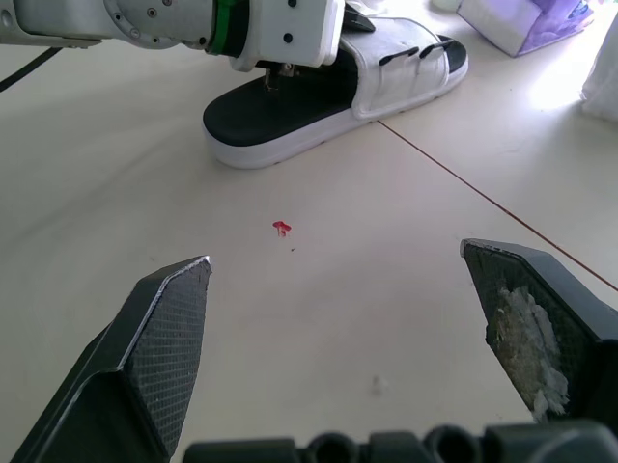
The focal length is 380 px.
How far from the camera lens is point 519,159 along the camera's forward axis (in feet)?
1.011

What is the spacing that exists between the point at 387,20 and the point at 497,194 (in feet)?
0.601

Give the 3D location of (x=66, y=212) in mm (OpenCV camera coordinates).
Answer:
(-175, -15, 267)

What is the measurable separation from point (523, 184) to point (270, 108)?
0.676 feet

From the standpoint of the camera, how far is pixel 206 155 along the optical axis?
30.4 centimetres

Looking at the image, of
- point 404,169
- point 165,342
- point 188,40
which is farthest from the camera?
point 404,169

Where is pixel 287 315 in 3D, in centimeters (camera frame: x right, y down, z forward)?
(-1.4, 4.8, 22.2)

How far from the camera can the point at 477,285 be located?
97 mm

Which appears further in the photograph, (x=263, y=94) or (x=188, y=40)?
(x=263, y=94)

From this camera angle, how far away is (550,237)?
10.13 inches

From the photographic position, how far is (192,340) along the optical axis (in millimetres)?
88

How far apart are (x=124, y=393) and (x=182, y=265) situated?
34 millimetres

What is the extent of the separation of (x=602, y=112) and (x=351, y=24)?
0.233m

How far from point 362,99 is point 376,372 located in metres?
0.205

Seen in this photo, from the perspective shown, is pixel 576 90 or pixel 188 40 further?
pixel 576 90

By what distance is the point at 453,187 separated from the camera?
287mm

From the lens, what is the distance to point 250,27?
0.214 m

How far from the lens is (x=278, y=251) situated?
24.9cm

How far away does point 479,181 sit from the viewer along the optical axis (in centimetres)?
29.1

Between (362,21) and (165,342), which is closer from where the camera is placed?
(165,342)

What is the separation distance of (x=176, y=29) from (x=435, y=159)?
20.8 cm

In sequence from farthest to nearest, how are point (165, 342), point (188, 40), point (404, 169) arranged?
1. point (404, 169)
2. point (188, 40)
3. point (165, 342)

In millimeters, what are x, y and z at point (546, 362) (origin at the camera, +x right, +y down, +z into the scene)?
(43, 23, 68)
